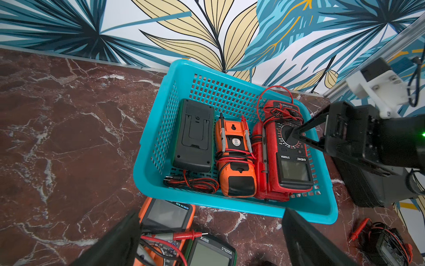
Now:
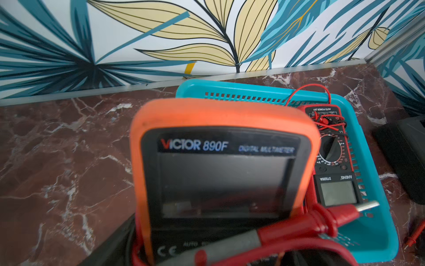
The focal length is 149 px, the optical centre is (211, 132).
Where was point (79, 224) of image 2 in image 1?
[41, 168]
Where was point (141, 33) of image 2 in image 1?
[149, 18]
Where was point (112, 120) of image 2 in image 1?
[102, 85]
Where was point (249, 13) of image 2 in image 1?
[238, 28]
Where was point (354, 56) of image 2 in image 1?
[315, 90]
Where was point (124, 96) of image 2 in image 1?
[118, 69]
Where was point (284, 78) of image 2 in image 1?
hidden
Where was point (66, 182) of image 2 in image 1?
[38, 127]
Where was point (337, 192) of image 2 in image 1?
[294, 170]
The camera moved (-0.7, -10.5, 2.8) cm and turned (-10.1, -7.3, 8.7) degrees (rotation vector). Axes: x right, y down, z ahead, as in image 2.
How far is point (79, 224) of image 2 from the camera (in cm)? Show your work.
Match in image 1: (41, 168)
Lens distortion: small, but non-square pixels can throw off triangulation
Estimated depth ≈ 26.3 cm
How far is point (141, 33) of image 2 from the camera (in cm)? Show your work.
Match in image 1: (149, 18)
Lens distortion: small, but non-square pixels can throw off triangulation
Estimated depth ≈ 28.8 cm
